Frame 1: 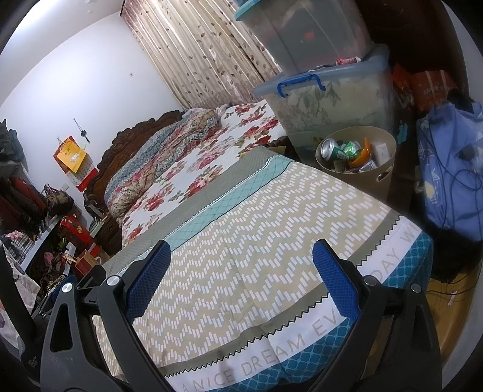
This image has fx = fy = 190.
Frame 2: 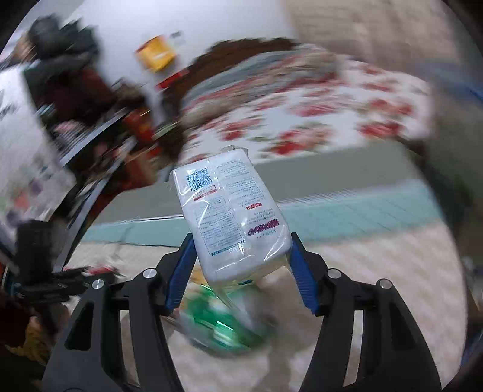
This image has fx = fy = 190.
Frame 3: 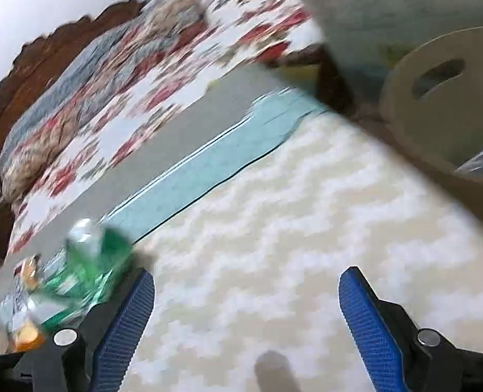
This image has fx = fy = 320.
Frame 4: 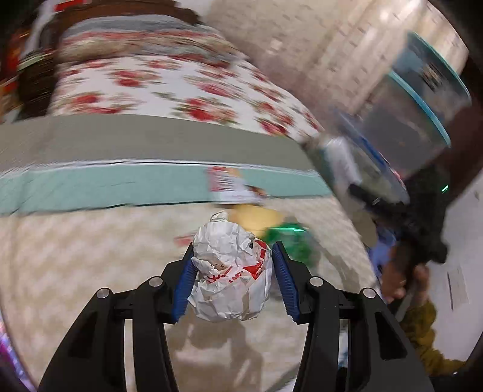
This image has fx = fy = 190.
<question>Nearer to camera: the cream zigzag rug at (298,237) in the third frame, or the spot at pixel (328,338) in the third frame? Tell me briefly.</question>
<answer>Should be the spot at pixel (328,338) in the third frame.</answer>
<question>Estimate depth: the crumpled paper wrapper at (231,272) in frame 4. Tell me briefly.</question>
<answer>That's 9.1cm.</answer>
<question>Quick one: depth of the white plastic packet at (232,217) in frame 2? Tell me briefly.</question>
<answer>I'd say 10.8cm.</answer>
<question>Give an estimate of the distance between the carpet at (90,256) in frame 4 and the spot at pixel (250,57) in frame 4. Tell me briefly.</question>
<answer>183.4cm</answer>
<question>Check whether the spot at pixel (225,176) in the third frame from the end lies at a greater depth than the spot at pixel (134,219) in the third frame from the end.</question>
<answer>nope</answer>
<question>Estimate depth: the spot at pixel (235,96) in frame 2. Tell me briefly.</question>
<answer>Approximately 120.5cm.</answer>
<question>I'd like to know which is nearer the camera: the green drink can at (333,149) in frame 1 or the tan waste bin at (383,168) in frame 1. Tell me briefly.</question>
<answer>Pretty sure it's the tan waste bin.</answer>
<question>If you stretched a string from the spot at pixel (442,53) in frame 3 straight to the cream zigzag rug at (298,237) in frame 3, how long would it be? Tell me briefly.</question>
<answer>Around 24.9cm, point to point.</answer>
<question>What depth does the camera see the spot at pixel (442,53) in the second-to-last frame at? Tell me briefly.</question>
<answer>It's about 25.5cm away.</answer>
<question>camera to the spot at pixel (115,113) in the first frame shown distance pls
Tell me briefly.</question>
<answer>Looks like 184.4cm.</answer>
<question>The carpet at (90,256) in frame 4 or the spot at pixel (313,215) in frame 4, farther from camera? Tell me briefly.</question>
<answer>The spot at pixel (313,215) in frame 4, I'd say.</answer>
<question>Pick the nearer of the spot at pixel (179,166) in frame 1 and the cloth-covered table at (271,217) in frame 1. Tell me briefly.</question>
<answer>the cloth-covered table at (271,217) in frame 1</answer>
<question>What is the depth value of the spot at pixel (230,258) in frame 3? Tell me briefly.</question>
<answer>It's 20.0cm away.</answer>
